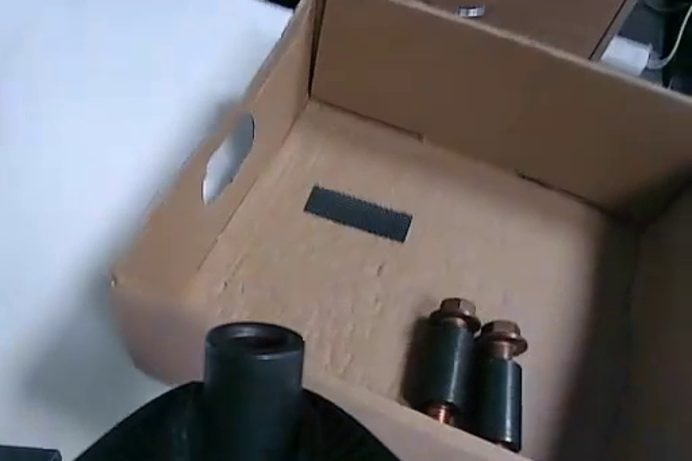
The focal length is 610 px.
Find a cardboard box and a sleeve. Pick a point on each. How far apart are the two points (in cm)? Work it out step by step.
Cardboard box: pixel (462, 89), depth: about 28.3 cm
Sleeve: pixel (253, 402), depth: about 12.4 cm
Gap across the image: about 15.4 cm
Depth gap = 28.3 - 12.4 = 15.9 cm
Distance = sqrt(gap across the image^2 + depth gap^2) = sqrt(15.4^2 + 15.9^2) = 22.1 cm
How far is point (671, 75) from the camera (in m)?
1.384
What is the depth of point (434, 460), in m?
0.184
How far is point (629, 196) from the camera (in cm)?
28.8
